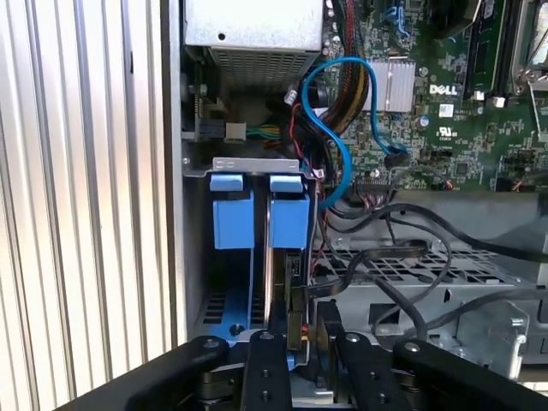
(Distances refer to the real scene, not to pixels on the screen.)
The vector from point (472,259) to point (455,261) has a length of 20 millimeters.
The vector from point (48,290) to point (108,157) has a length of 153 millimeters.
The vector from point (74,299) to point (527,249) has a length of 421 millimeters.
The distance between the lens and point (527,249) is 265 millimeters.
